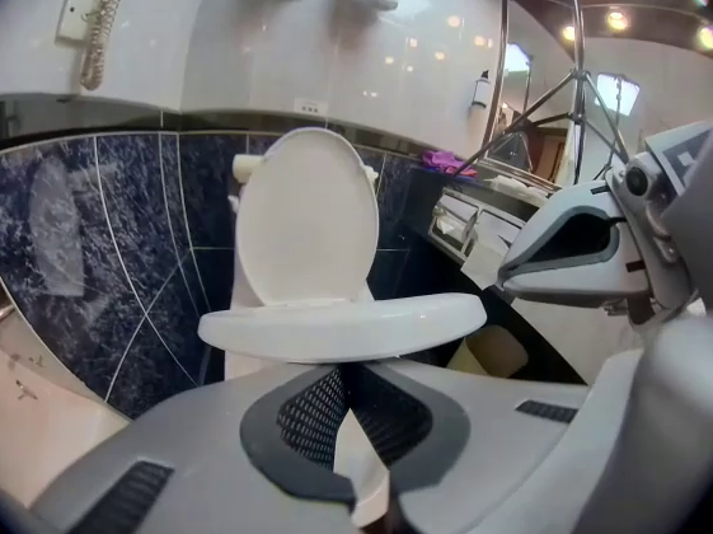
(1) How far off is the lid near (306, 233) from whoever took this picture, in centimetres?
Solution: Somewhere near 46.4cm.
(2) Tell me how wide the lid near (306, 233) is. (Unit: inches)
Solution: The lid near (306, 233): about 13.5in.
